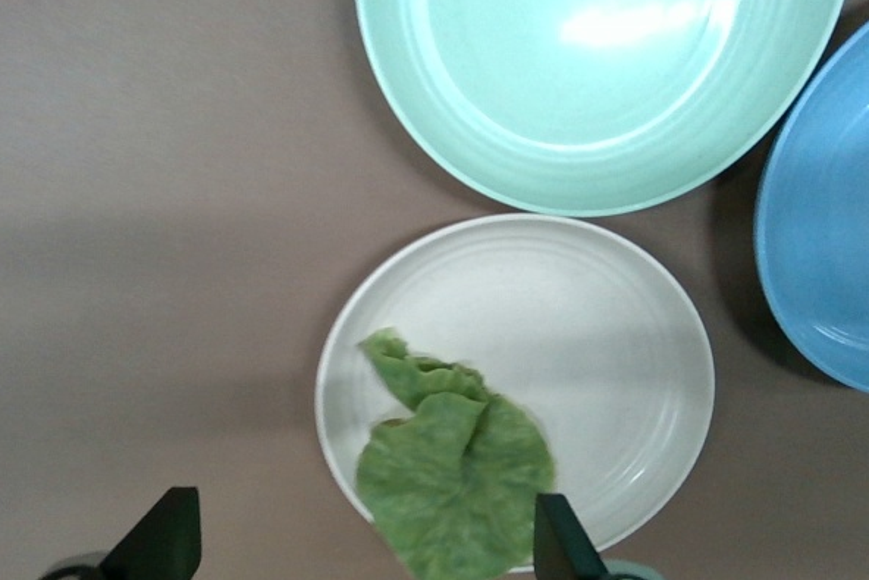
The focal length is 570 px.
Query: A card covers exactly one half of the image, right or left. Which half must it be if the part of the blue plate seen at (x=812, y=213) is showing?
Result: Left.
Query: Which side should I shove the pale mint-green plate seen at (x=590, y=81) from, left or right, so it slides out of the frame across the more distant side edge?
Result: Right.
